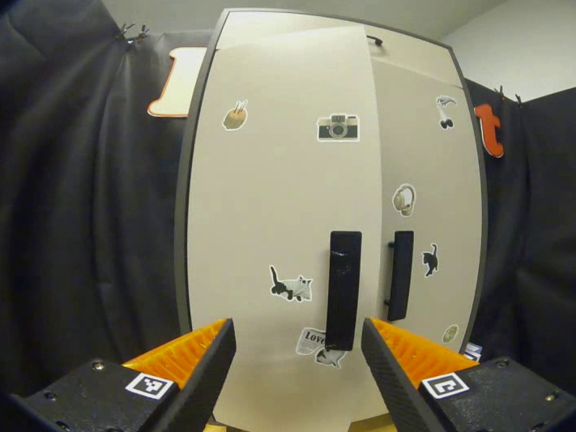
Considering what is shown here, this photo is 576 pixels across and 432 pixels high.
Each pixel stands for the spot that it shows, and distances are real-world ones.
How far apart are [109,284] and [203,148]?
22.58 inches

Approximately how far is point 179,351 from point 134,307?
732 millimetres

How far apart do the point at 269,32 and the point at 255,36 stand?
0.101 feet

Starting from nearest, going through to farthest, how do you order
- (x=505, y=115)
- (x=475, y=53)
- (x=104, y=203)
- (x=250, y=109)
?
(x=250, y=109)
(x=104, y=203)
(x=505, y=115)
(x=475, y=53)

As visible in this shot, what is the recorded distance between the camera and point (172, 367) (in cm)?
8.6

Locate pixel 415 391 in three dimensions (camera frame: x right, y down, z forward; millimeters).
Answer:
(44, 71, 63)

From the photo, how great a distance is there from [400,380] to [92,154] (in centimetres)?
80.9

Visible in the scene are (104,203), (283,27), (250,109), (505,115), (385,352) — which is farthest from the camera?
(505,115)

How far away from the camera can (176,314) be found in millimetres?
672

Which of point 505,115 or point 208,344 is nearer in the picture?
point 208,344

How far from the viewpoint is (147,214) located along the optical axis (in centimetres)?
64.6

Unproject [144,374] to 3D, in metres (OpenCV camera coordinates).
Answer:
(-0.055, 0.068, 0.068)

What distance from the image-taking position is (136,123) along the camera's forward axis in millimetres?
623

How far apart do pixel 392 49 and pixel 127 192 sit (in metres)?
0.78

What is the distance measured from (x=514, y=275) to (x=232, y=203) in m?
1.02

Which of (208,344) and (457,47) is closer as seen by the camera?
(208,344)

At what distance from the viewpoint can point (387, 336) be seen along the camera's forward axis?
0.389 ft

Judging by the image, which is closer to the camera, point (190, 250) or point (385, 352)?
point (385, 352)

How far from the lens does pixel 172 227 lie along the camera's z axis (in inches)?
25.91

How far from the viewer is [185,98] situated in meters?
0.64

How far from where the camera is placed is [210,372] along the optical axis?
94 millimetres

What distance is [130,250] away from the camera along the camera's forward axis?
63.8 centimetres

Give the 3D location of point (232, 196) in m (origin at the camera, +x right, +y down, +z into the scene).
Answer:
(-0.067, -0.026, 0.307)
